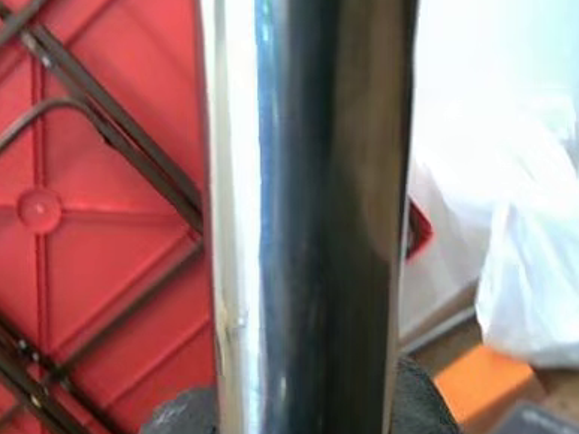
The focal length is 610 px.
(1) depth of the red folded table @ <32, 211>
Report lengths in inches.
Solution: 34.5 in
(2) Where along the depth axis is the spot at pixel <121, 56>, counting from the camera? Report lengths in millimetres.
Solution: 851 mm
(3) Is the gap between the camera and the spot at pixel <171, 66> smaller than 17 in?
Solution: no
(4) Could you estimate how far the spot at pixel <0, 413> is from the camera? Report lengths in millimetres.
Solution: 939 mm
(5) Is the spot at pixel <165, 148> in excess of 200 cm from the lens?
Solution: no
